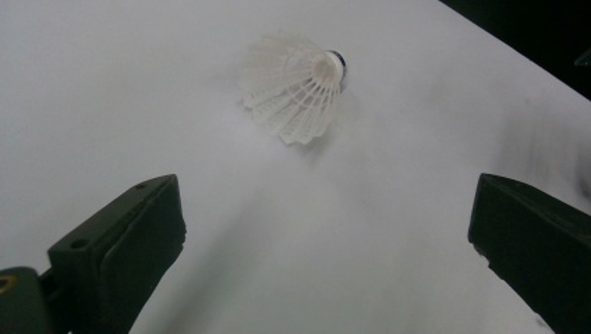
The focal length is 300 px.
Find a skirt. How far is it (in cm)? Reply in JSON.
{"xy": [290, 98], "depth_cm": 21.2}
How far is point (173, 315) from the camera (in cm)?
12.8
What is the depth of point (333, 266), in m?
0.160
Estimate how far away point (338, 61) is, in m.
0.205
